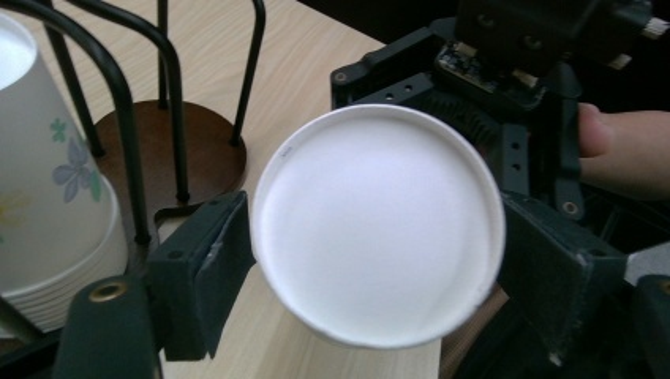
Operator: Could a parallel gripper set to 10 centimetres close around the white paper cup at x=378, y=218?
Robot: Yes.
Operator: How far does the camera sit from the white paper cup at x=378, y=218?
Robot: 0.076 metres.
